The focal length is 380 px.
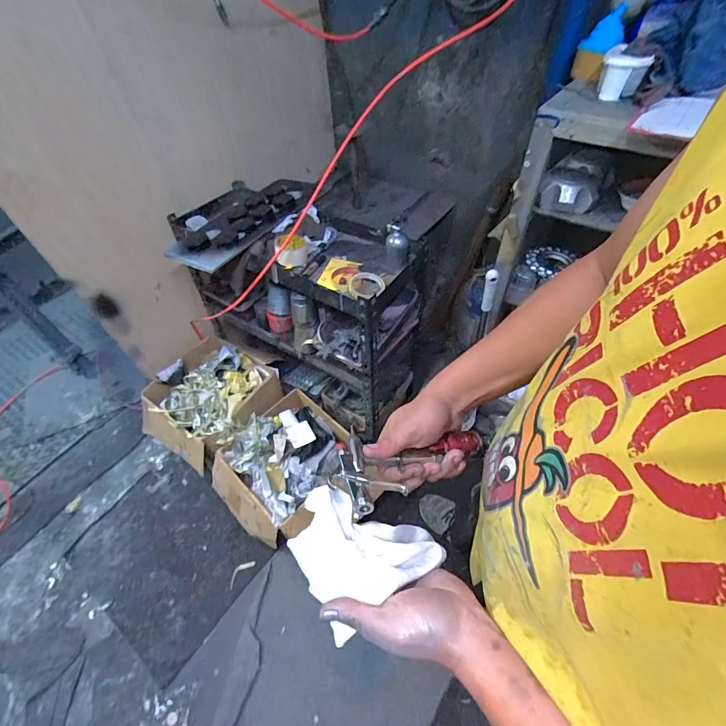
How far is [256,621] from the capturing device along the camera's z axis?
1.124 metres

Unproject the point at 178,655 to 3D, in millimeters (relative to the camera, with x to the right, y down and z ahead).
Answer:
(-539, 854, 1115)

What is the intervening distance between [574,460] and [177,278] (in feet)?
4.507

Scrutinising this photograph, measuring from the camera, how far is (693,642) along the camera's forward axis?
0.159m

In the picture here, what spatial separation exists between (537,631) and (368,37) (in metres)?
1.346

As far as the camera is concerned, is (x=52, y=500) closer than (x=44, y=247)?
No

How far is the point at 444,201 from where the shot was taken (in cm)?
146.2

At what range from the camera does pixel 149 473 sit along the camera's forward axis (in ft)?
4.758

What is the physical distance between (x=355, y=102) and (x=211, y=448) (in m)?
1.256

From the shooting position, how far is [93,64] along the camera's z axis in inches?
39.62

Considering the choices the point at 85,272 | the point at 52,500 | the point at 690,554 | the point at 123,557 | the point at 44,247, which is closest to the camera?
the point at 690,554

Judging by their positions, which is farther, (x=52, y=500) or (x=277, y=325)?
(x=52, y=500)

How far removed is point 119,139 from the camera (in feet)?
3.948

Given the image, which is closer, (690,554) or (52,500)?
(690,554)

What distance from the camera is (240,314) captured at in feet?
4.555

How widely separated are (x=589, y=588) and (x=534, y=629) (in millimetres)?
97

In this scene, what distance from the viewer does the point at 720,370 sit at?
6.92 inches

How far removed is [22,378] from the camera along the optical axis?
1964 millimetres

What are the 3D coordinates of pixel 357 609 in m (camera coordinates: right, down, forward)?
(-0.005, 0.199, 0.309)

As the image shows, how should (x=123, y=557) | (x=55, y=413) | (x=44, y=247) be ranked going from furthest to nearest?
(x=55, y=413) > (x=123, y=557) > (x=44, y=247)

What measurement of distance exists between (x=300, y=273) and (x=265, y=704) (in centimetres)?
116.1

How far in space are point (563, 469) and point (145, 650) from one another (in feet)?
4.567

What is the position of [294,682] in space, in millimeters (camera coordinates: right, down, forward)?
(-183, 856, 1024)
